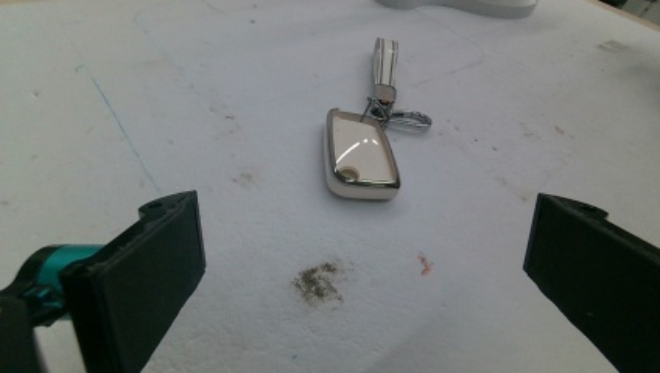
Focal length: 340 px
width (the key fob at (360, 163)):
0.041m.
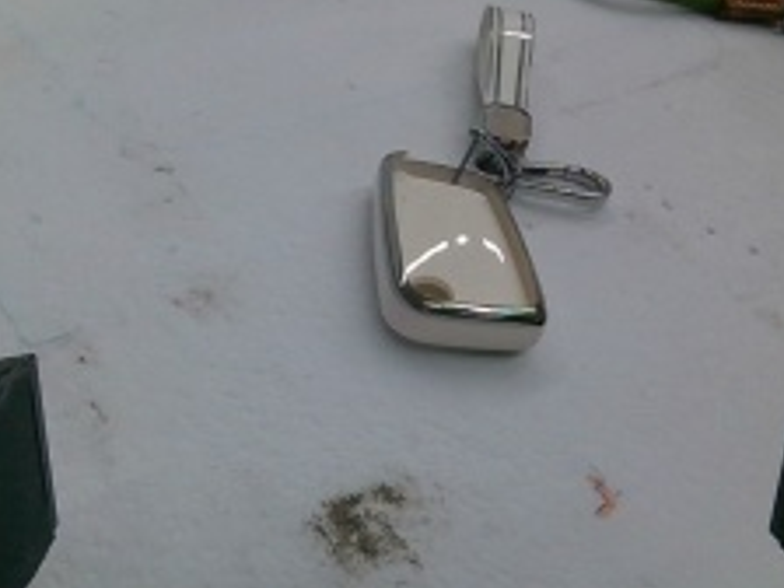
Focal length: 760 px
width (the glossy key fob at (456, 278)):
0.041m.
